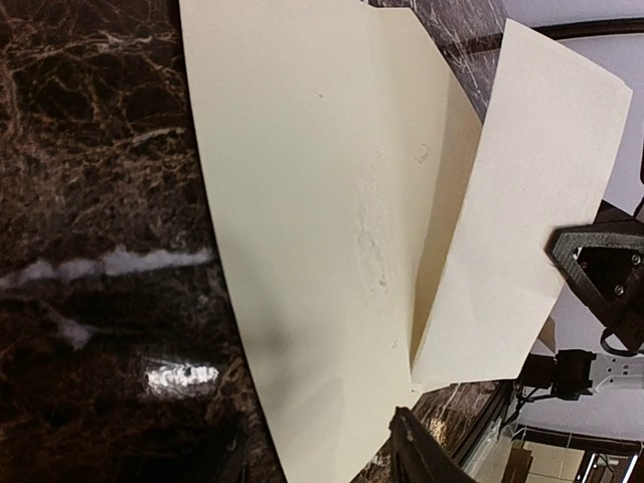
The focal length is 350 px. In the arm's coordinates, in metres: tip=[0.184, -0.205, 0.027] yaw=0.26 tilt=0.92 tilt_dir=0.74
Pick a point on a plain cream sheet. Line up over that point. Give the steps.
Plain cream sheet: at (334, 115)
Spot straight below the gripper: (321, 425)
Error right in the picture ≈ 0.031 m
Error up in the picture ≈ 0.099 m
Picture right, in the arm's axes = (cos(yaw), sin(yaw)) = (cos(0.26), sin(0.26)) = (0.966, 0.257)
Picture up, in the arm's axes = (-sin(yaw), cos(yaw)) = (-0.257, 0.966)
Move = error right × picture right + error up × picture up = 0.031 × (0.966, 0.257) + 0.099 × (-0.257, 0.966) = (0.005, 0.104) m
Goal = tip + move = (0.184, -0.205) + (0.005, 0.104) = (0.189, -0.101) m
Distance to move = √(0.005² + 0.104²) = 0.104 m
Lined up already (within 0.02 m)? 0.104 ≥ 0.02, so no
